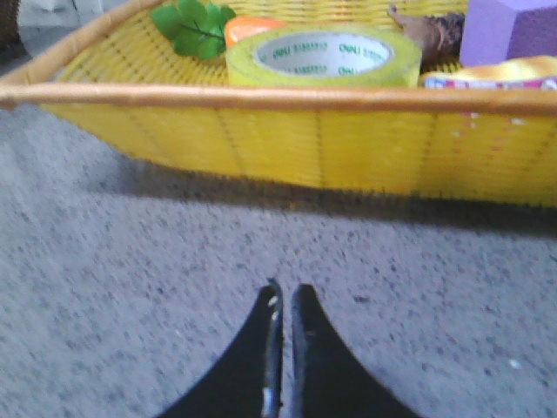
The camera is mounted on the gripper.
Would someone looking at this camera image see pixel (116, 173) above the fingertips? yes
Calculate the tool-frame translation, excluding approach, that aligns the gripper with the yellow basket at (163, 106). 5.2 cm to the left / 4.3 cm up
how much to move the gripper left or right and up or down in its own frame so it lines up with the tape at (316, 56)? 2.6 cm to the right / 6.0 cm up
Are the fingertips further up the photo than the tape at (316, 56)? no
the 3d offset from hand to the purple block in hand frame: 14.8 cm to the right / 7.6 cm up / 20.3 cm forward
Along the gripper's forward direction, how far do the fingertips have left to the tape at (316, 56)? 21.1 cm
